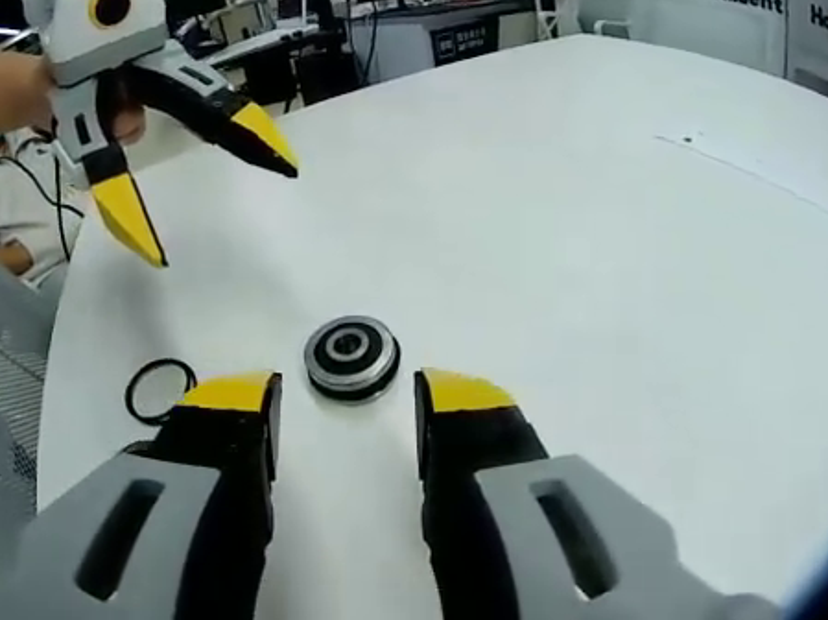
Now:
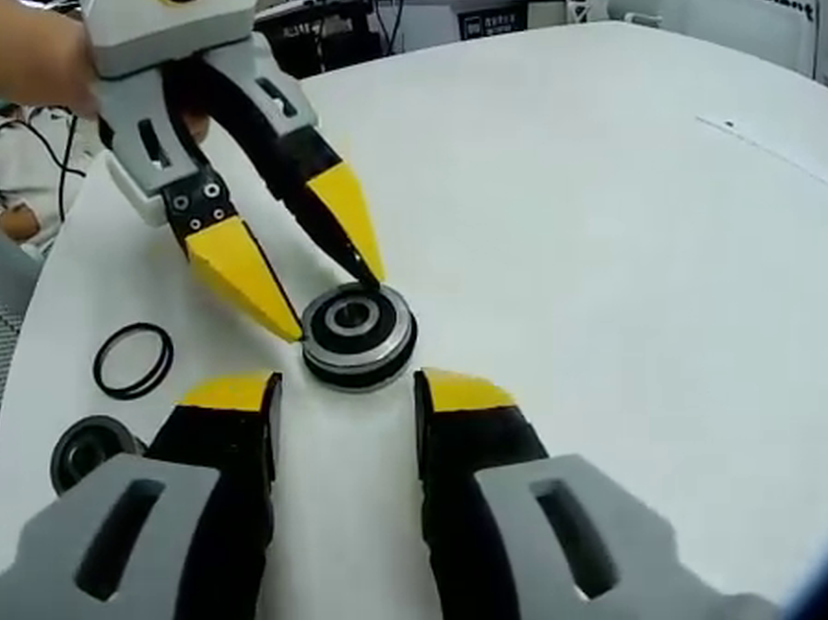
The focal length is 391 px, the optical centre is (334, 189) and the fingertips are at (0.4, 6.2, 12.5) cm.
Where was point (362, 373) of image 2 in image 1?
[357, 389]
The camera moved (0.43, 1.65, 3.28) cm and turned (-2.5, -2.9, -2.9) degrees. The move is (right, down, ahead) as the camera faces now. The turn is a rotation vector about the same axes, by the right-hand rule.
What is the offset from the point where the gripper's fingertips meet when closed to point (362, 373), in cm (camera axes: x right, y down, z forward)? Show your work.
In image 1: (357, 389)
Lens distortion: too large to triangulate
Depth by eye ≈ 12.1 cm
Right of the camera ≈ 0.9 cm
Down from the camera ≈ 6.2 cm
From the fingertips = (right, down, depth) - fingertips = (0.9, 6.2, 12.1) - (0.4, 6.2, 12.5) = (0.5, 0.0, -0.4) cm
Would closing now pinch that exact spot? yes
